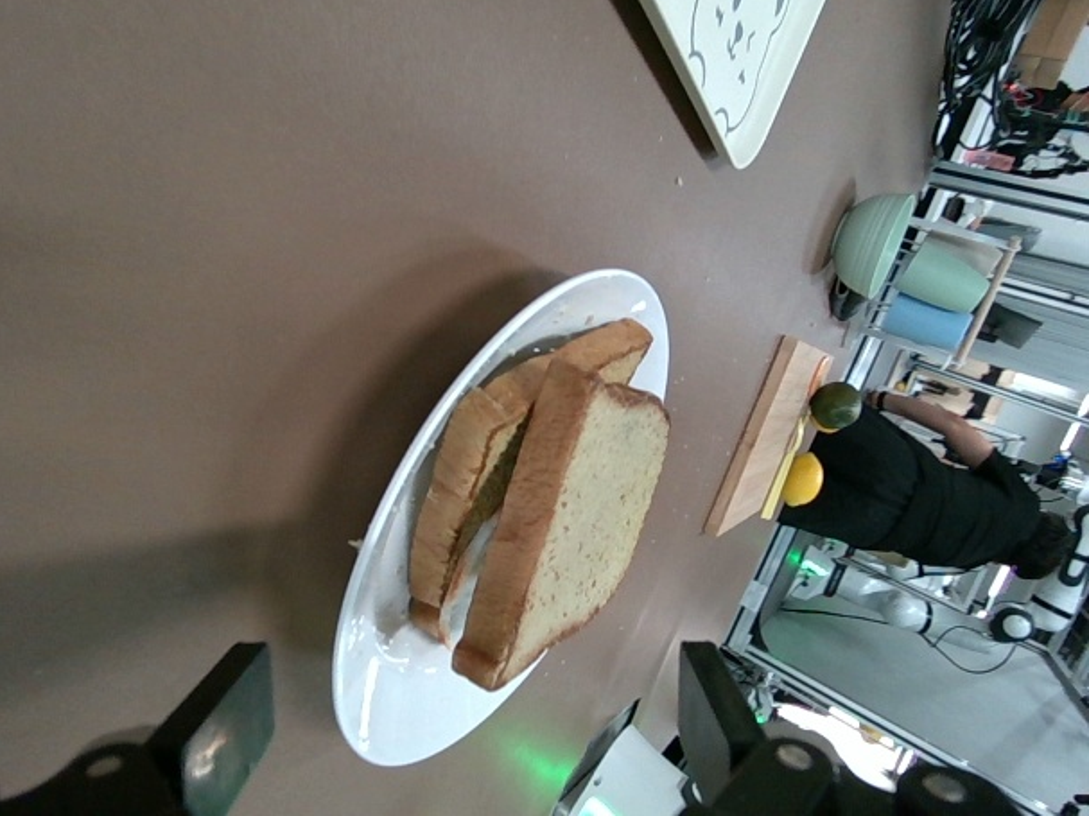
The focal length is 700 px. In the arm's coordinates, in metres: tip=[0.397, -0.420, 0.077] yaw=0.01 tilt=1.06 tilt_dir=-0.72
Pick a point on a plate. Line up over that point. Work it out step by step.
Plate: at (392, 716)
Going straight down, the gripper lands at: (255, 498)
Error right in the picture: about 0.008 m
Error up in the picture: about -0.125 m
Picture right, in the arm's axes = (cos(yaw), sin(yaw)) = (cos(0.01), sin(0.01)) = (1.000, 0.010)
Picture up, in the arm's axes = (-sin(yaw), cos(yaw)) = (-0.010, 1.000)
Move = error right * picture right + error up * picture up = 0.008 * (1.000, 0.010) + (-0.125) * (-0.010, 1.000) = (0.009, -0.125) m
Target = tip + move = (0.397, -0.420) + (0.009, -0.125) = (0.406, -0.545) m
Distance to move = sqrt(0.009^2 + (-0.125)^2) = 0.125 m
Lined up before the move (within 0.02 m)? 0.125 >= 0.02, so no
